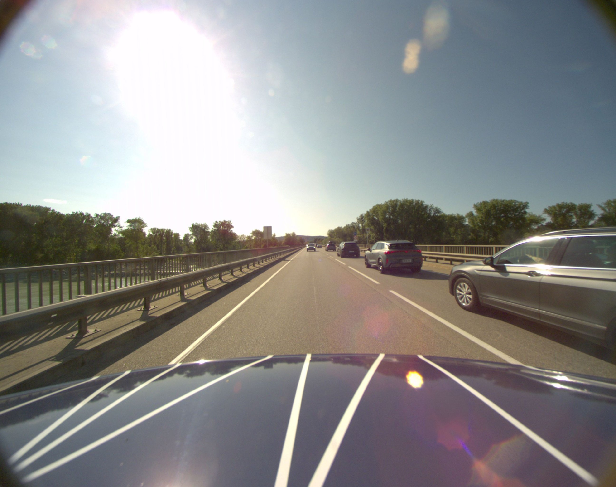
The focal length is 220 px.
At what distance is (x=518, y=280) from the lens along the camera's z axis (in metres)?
3.41

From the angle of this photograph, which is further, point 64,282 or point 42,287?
point 64,282

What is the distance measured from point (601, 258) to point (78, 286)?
837 centimetres

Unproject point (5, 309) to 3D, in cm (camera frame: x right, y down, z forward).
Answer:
(-466, 97, 331)

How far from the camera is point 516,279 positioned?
3.42 m

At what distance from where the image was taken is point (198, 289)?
24.4 feet

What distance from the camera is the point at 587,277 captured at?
2.58m

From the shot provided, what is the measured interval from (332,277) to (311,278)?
110 cm

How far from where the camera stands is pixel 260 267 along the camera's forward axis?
14277 millimetres

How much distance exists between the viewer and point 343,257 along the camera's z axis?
881 inches

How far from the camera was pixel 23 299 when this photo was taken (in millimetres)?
3565

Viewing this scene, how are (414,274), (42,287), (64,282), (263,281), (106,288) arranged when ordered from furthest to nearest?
(414,274)
(263,281)
(106,288)
(64,282)
(42,287)

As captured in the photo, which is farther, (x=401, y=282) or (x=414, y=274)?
(x=414, y=274)

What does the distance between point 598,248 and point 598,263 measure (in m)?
0.18

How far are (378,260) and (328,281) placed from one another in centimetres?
242

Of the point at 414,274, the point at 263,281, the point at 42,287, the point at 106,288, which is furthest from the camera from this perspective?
the point at 414,274

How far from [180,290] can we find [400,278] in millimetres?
8299

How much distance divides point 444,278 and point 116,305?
10.5 m

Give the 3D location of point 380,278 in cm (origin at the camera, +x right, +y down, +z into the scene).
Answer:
(322, 149, 978)

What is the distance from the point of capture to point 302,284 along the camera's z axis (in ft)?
29.4

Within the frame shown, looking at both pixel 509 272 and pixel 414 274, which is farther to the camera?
pixel 414 274

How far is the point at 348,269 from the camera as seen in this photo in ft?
44.3

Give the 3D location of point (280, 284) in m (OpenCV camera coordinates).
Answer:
(-1.21, 1.62, 9.13)
